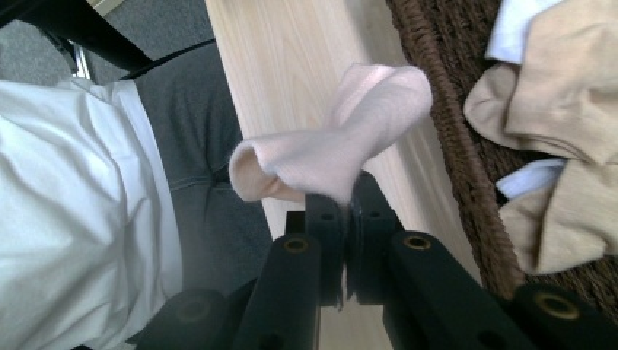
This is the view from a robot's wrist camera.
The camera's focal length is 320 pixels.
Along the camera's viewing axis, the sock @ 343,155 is 10.9 centimeters out.
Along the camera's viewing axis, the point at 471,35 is 25.7 centimeters out.
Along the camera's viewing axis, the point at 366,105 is 12.5 centimeters out.
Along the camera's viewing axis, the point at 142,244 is 40.4 centimeters out.
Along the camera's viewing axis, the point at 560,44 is 21.7 centimeters out.
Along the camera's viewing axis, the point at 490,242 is 16.2 centimeters out.
